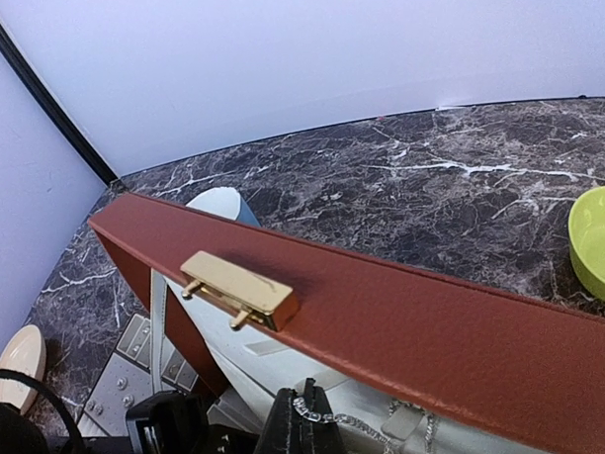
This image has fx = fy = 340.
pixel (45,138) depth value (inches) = 26
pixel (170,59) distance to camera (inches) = 21
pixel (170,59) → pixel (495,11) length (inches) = 21
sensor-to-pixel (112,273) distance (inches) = 20
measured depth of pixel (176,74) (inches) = 22
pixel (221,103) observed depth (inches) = 23
